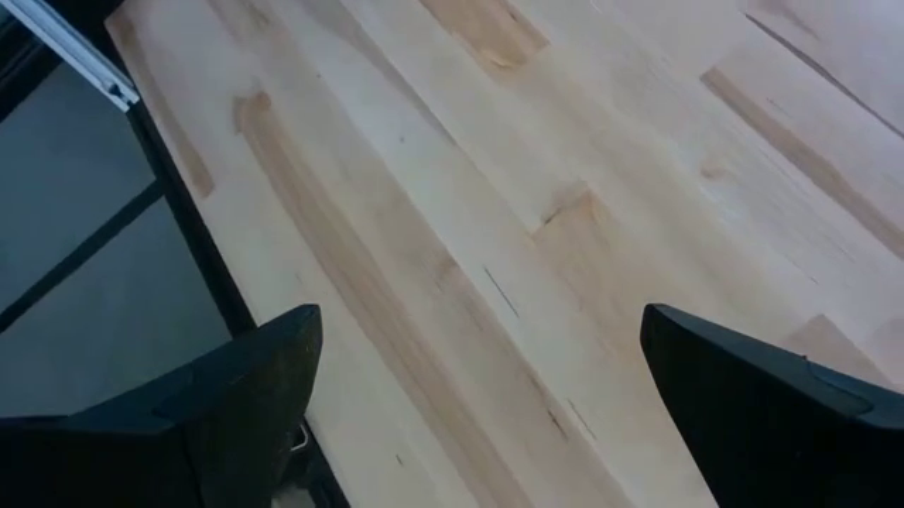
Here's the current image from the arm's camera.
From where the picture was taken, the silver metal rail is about 39.7 cm away.
